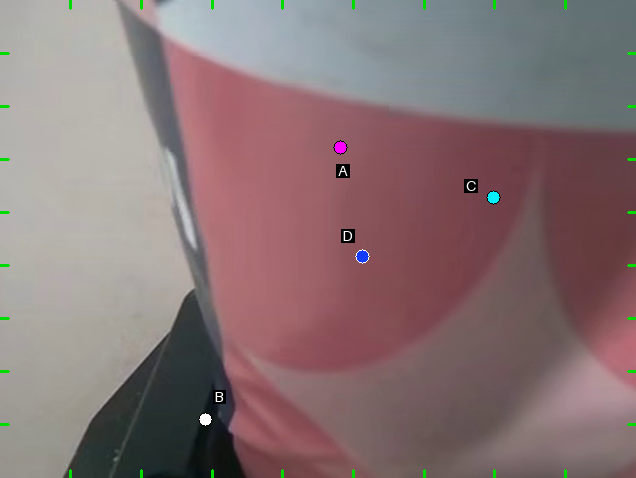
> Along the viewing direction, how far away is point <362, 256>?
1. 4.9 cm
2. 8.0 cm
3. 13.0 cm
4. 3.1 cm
1.
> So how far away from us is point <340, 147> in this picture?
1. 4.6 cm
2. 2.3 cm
1.
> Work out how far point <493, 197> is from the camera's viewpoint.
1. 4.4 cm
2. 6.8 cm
1.
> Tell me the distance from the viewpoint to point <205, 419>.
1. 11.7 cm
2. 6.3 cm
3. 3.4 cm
2.
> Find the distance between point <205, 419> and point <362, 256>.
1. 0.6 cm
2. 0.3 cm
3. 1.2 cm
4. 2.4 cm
4.
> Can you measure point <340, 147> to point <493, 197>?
1.1 cm
